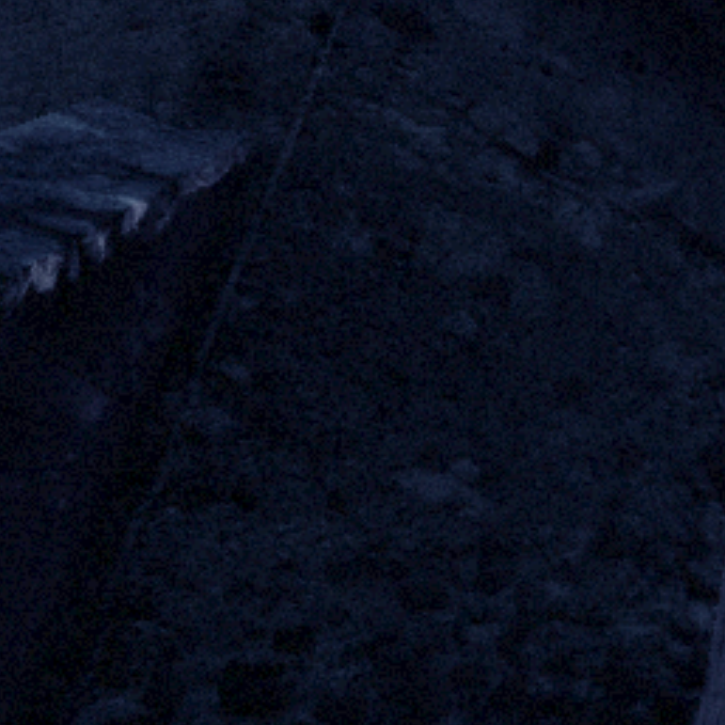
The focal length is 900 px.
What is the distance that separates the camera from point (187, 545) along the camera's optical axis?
3.56 meters

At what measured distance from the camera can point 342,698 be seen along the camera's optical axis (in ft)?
12.2

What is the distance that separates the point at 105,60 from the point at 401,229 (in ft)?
4.67

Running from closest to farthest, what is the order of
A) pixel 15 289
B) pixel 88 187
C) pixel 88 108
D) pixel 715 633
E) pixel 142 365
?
1. pixel 15 289
2. pixel 88 187
3. pixel 142 365
4. pixel 88 108
5. pixel 715 633

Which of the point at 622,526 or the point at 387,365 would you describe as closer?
the point at 387,365

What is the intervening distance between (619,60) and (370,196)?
176cm

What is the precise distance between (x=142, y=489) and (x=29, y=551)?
21.3 inches

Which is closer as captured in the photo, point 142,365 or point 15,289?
point 15,289

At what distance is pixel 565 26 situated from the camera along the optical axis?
4.56 meters

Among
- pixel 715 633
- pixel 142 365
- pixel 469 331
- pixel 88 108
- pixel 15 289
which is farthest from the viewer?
pixel 715 633

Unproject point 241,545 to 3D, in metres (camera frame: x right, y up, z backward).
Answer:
(-0.42, -0.69, -3.63)

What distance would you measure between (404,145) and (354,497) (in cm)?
159

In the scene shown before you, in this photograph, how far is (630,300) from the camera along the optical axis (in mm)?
4517

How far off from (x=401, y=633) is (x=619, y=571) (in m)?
1.17

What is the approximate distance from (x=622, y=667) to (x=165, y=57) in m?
3.42

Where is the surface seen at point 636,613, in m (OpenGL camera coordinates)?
(1.36, -1.23, -4.30)

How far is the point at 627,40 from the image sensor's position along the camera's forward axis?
15.5ft

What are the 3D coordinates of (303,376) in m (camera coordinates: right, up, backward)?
(-0.21, -0.05, -3.80)

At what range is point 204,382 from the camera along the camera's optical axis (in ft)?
12.0

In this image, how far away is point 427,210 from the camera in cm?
411

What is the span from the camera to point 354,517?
3.81 m

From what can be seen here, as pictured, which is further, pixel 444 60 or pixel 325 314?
pixel 444 60

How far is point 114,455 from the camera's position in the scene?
11.3 ft
